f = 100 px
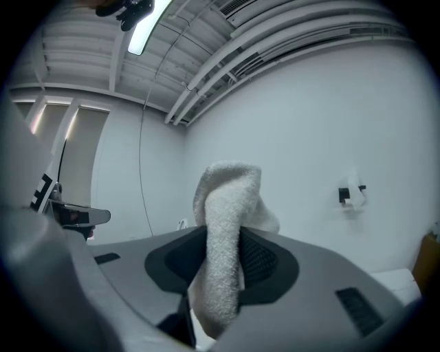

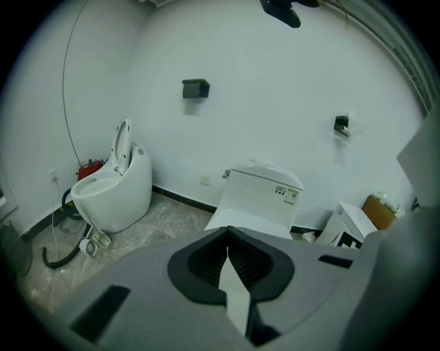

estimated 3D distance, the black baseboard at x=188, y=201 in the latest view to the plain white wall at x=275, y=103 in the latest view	114.3 centimeters
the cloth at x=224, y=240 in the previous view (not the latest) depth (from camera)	9.0 centimeters
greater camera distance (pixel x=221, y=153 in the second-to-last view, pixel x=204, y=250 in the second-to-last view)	pixel x=221, y=153 in the second-to-last view
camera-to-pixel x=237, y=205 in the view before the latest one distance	10.4 centimeters
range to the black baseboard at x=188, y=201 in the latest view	103.4 centimeters
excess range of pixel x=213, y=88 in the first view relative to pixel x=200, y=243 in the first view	140.9 centimeters
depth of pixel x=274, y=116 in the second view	60.1 centimeters
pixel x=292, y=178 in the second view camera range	41.7 centimeters
